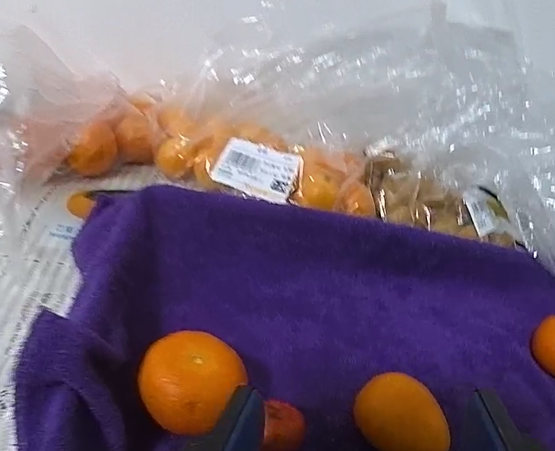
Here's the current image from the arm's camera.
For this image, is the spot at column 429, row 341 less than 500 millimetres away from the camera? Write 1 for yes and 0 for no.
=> 1
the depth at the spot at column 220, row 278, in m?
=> About 0.227 metres.
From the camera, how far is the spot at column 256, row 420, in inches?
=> Approximately 4.3 inches.
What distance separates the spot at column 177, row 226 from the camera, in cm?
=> The spot at column 177, row 226 sits about 22.7 centimetres away.
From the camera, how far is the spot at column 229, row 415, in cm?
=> I'd estimate 10.3 centimetres.
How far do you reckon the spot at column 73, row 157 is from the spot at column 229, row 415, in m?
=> It's about 0.244 metres.
